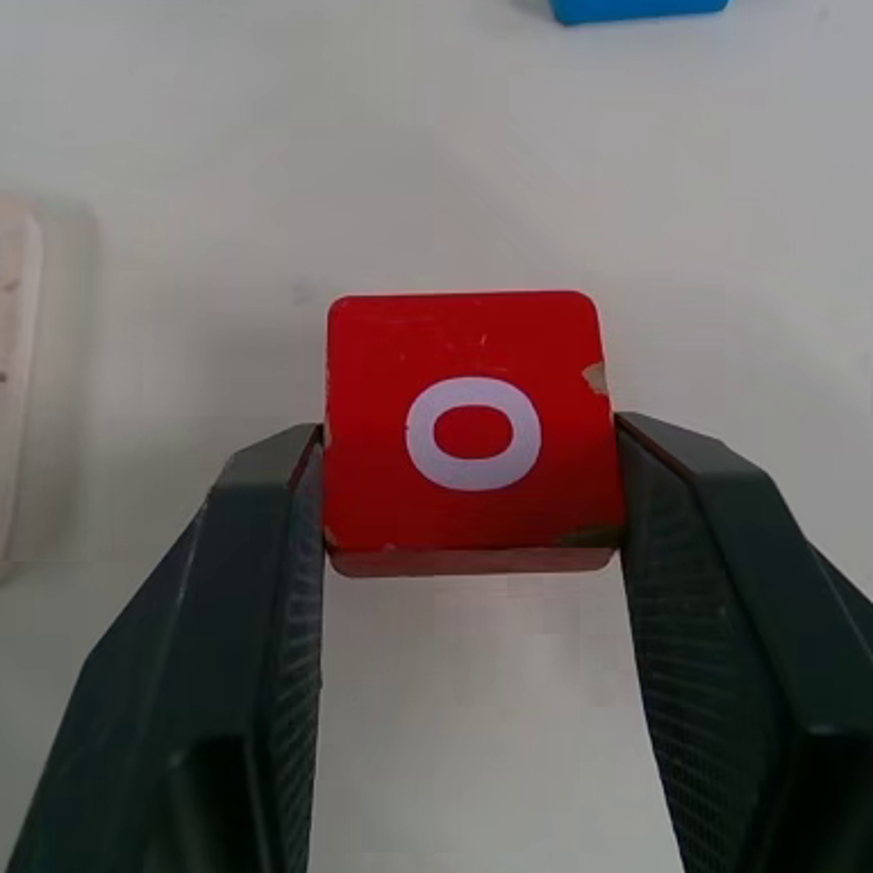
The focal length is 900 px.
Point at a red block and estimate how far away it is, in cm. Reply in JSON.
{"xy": [471, 435], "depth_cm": 9.8}
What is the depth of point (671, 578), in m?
0.079
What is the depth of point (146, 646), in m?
0.066
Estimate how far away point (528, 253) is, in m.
0.145
